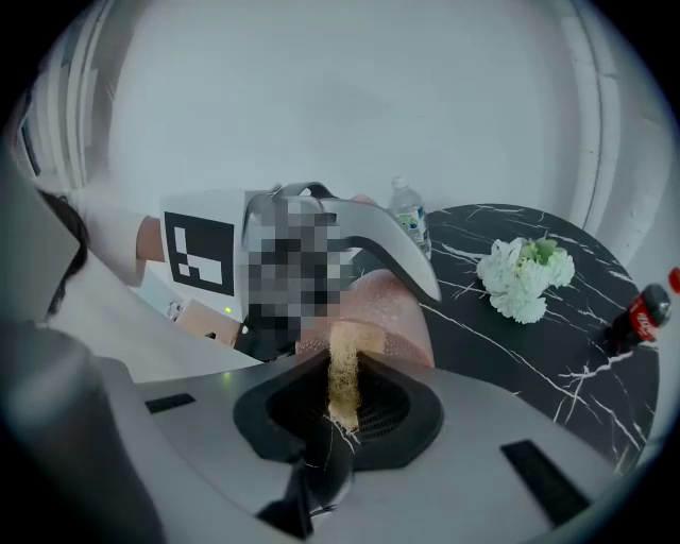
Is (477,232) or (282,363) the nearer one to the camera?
(282,363)

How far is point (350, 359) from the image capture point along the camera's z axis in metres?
0.092

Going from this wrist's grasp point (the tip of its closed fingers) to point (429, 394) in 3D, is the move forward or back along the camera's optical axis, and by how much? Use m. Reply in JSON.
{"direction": "back", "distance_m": 0.055}

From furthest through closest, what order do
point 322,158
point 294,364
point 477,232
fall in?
point 322,158, point 477,232, point 294,364

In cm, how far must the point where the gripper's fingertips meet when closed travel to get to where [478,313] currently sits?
26.9

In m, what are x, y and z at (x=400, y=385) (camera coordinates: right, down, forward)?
(0.026, 0.051, 0.061)

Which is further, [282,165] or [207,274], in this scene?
[282,165]

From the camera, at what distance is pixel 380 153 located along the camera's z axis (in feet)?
1.635

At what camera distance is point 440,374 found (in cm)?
6.4

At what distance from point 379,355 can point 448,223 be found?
1.493 feet

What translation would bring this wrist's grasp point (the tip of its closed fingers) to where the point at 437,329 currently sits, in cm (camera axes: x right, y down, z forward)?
(17.1, 4.8, 13.9)

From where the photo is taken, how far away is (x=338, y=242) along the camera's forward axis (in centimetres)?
9.8

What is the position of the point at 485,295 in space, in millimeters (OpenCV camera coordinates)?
(260, 44, 235)

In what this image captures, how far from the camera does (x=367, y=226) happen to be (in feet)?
0.302

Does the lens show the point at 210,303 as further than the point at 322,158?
No

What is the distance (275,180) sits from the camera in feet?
2.111

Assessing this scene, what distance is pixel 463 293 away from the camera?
0.260m

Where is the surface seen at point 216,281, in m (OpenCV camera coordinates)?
(-0.082, 0.006, 0.089)

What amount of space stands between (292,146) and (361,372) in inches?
29.15

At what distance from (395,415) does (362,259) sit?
1.401 ft

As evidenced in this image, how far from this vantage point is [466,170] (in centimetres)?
45.3

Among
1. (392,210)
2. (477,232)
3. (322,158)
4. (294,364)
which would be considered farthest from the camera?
(322,158)

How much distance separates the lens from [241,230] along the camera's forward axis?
76 millimetres

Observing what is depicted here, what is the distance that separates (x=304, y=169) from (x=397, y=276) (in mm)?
678

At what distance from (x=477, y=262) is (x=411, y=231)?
163 millimetres

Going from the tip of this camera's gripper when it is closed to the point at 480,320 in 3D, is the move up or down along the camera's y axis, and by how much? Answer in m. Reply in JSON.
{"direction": "down", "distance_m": 0.029}

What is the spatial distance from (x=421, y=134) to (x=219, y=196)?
648mm
